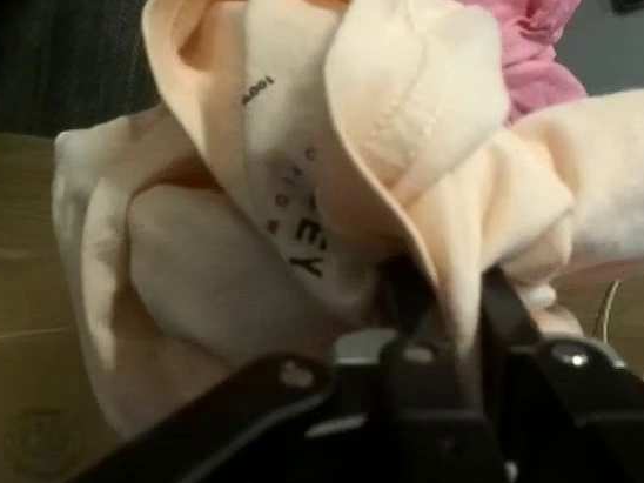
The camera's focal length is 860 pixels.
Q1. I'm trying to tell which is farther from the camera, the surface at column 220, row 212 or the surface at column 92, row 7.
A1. the surface at column 92, row 7

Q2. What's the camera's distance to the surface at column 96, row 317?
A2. 188 mm

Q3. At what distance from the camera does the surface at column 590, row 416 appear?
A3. 110 mm

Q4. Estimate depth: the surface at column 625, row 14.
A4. 1054 mm

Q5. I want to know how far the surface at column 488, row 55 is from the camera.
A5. 174 mm

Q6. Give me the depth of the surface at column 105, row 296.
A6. 188 mm

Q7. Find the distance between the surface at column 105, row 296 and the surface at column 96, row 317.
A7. 5 mm

